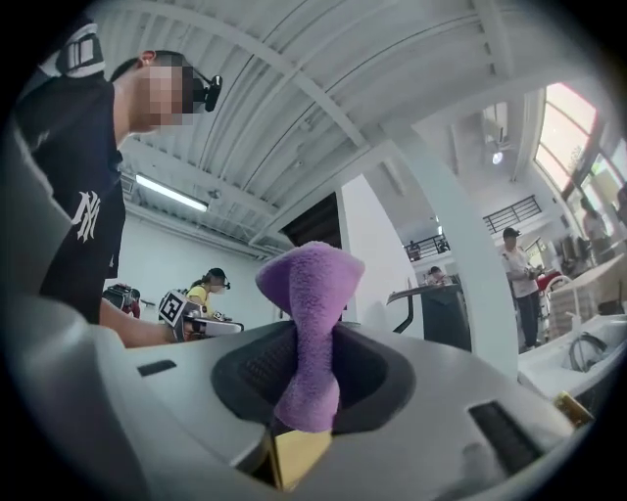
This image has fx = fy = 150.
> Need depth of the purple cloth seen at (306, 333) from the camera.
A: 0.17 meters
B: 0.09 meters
B
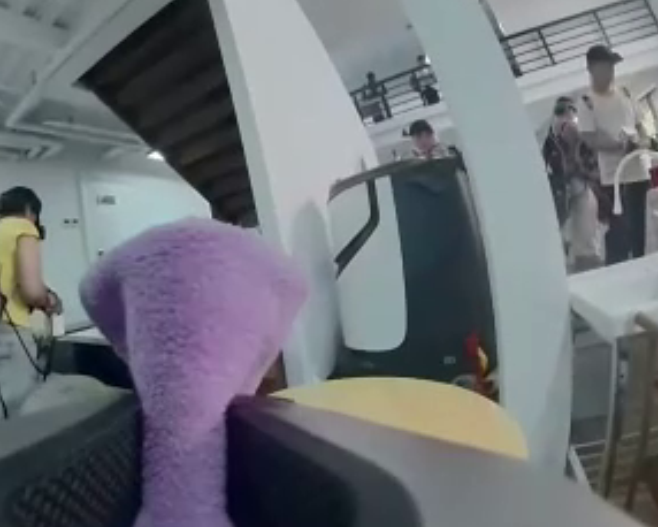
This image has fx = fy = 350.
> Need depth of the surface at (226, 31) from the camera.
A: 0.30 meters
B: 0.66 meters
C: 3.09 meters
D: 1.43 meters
D
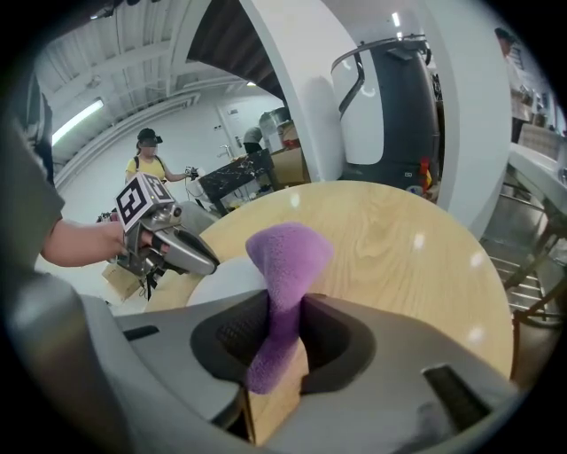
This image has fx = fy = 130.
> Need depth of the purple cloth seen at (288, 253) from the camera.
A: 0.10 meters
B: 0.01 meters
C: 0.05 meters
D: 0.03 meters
A
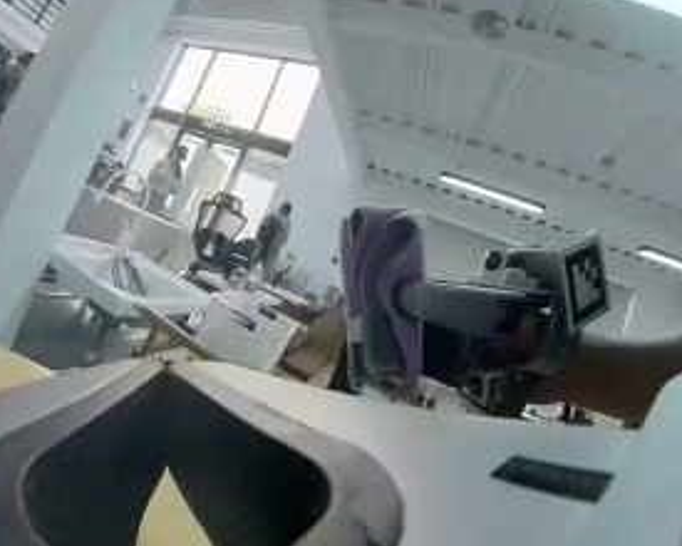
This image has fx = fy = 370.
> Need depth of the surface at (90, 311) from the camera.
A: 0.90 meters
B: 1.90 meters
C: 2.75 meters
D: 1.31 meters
A
